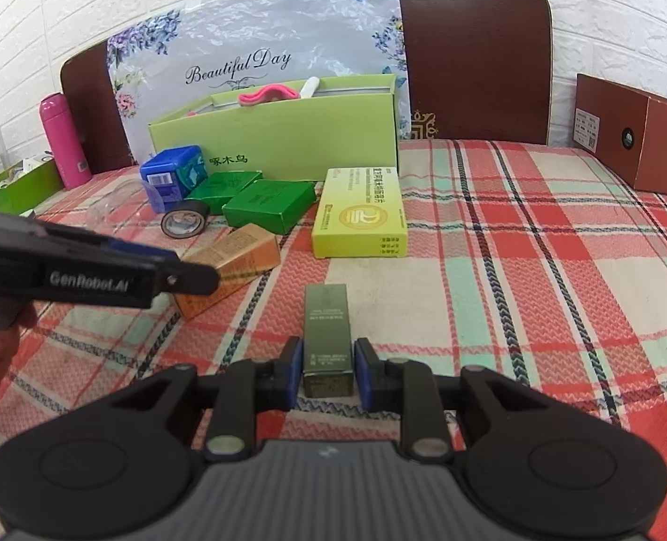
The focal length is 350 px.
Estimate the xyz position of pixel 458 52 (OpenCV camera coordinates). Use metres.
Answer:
(0.168, -0.288, 0.377)

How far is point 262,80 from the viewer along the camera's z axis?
44.2cm

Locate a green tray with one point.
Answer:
(11,189)

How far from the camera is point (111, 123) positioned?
1.679 feet

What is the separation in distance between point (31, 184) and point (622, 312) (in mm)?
846

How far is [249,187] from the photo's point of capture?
31.6 cm

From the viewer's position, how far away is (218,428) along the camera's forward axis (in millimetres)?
62

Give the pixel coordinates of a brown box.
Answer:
(642, 144)

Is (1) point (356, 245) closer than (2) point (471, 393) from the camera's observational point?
No

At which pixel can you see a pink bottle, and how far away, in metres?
(63,142), 0.485 metres

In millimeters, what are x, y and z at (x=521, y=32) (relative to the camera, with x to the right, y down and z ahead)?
(256, -317, 339)

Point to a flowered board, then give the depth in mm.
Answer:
[251, 64], 429 mm

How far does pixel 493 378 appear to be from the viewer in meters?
0.084

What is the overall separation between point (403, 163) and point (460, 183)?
74mm

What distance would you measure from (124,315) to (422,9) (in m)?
0.478

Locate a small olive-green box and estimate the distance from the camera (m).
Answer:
[327,339], 0.141 m

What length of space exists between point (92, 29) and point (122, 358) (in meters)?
0.639

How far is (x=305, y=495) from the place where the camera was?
46 mm

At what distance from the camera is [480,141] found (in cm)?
41.4

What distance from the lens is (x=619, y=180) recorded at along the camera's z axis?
0.303 metres

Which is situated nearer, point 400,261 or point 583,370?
point 583,370

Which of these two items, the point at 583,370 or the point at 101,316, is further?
the point at 101,316
